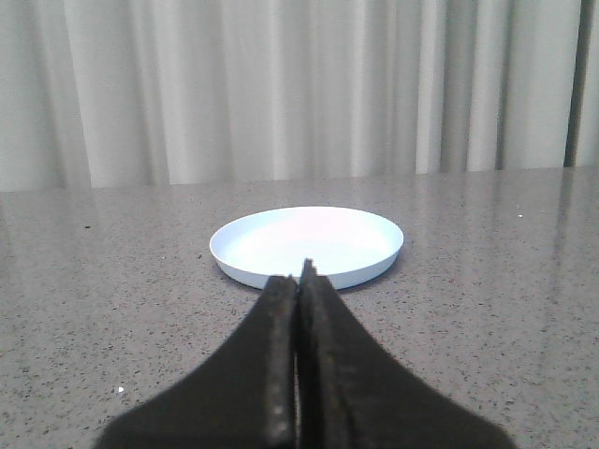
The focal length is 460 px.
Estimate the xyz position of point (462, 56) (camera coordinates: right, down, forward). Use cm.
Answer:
(25.9, -23.4, 73.6)

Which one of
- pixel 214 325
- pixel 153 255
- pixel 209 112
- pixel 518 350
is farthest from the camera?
pixel 209 112

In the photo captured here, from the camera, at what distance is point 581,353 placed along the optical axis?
282mm

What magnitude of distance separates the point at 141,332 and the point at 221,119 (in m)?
0.470

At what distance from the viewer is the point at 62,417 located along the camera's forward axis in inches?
9.76

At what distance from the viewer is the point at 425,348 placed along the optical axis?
0.964 feet

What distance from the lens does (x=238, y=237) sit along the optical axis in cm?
48.0

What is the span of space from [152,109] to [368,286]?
1.662 feet

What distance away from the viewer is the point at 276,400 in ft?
0.212

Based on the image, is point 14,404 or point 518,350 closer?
point 14,404

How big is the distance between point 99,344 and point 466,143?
65.3 cm

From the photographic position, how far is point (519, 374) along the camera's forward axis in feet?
0.873

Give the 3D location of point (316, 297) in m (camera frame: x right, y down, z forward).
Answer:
(0.004, 0.022, 0.105)

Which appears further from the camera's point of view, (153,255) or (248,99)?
(248,99)

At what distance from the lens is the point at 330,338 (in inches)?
3.37

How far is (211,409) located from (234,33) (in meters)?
0.703

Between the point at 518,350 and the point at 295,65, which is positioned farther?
the point at 295,65

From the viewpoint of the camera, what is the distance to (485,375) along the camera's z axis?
0.267 meters

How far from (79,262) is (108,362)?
19.6 centimetres

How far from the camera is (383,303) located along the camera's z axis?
13.85 inches

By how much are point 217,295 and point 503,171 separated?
1.858 ft

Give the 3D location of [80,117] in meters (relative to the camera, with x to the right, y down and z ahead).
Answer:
(-0.345, -0.135, 0.724)

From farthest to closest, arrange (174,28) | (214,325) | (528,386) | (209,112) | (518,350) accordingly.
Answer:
(209,112)
(174,28)
(214,325)
(518,350)
(528,386)
